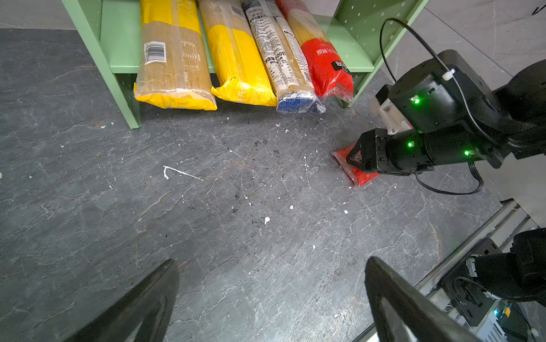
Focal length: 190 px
I'm trying to figure out if the point at (53,300) or the point at (185,124) is closer to the camera. Which?
The point at (53,300).
Distance of the point at (66,267) relative to the point at (311,272), in inches?
12.8 inches.
Where along the depth axis is the point at (66,267), counting from the camera, in inches?
9.2 inches.
Distance of the point at (263,282) relative to the point at (266,172), in inches?
6.8 inches.
